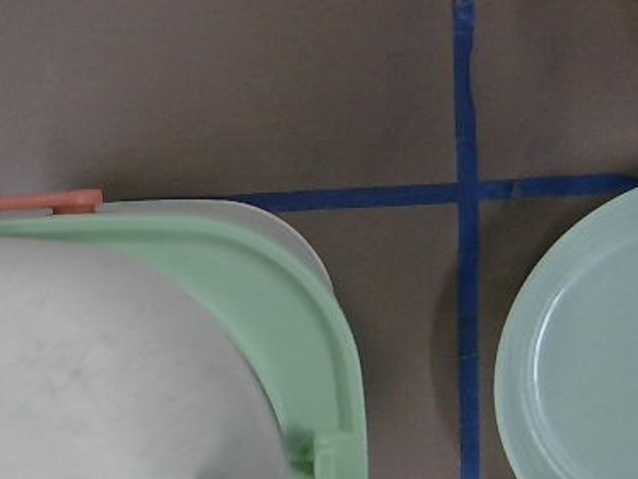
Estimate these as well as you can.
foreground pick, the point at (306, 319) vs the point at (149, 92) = point at (306, 319)
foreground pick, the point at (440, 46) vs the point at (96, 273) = point at (96, 273)
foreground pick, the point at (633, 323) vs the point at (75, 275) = point at (75, 275)
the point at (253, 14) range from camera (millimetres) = 397
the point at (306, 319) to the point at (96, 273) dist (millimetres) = 80
